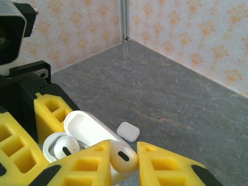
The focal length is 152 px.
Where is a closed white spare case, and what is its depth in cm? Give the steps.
Location: (128, 131)
Edges: (119, 126), (137, 137)
Size in pixels = sqrt((137 - 119)**2 + (137 - 126)**2) = 21 px
Real size ~ 5.9 cm
Depth = focal length * real size / size in pixels = 152 * 5.9 / 21 = 42.7 cm
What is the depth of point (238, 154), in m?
0.372
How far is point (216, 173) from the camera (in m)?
0.344
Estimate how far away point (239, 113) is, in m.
0.457
